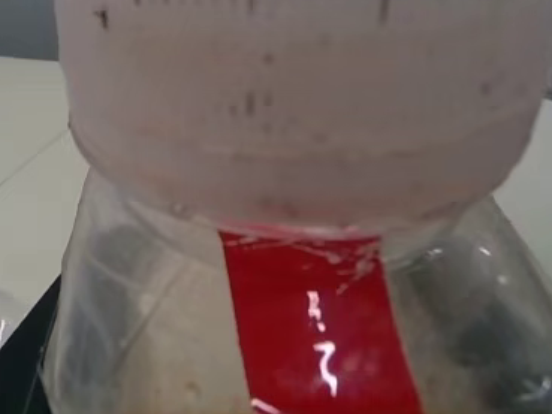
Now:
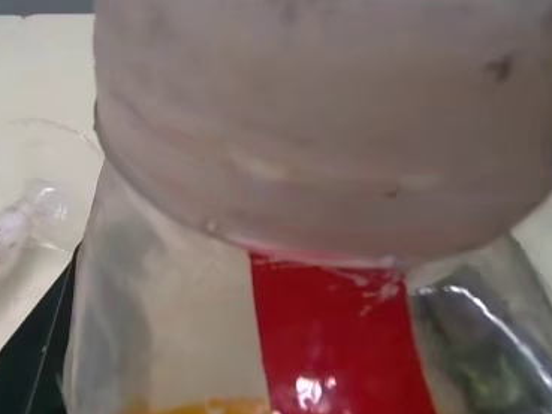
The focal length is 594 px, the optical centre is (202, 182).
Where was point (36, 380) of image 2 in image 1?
on the gripper
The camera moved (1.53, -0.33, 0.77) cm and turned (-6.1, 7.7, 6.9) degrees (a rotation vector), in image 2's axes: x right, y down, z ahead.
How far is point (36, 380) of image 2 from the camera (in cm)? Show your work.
In image 1: it moves with the camera, so can't triangulate
Depth ≈ 6.3 cm
